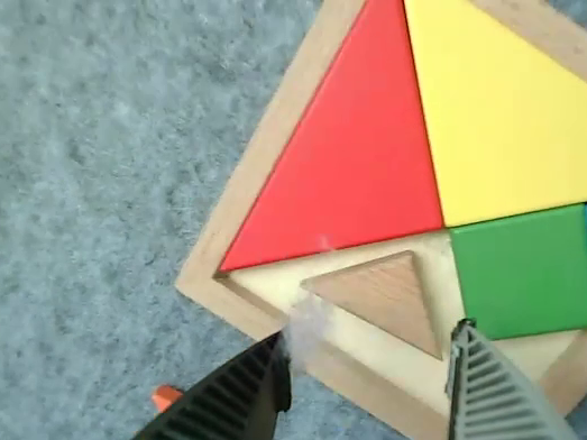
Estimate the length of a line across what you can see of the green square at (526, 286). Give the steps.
Real size ≈ 3.4 cm
Endpoints: (517, 216), (532, 334)
Size in the image = √((532 - 517)² + (334 - 216)²) = 119 px
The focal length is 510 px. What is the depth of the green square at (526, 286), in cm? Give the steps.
Distance from the camera = focal length · real size / size in the image = 510 · 3.4 / 119 = 14.6 cm
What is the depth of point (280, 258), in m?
0.151
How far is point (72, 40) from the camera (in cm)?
15.2
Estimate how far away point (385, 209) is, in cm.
14.1
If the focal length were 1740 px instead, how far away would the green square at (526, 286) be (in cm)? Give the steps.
Distance from the camera = focal length · real size / size in the image = 1740 · 3.4 / 119 = 49.7 cm
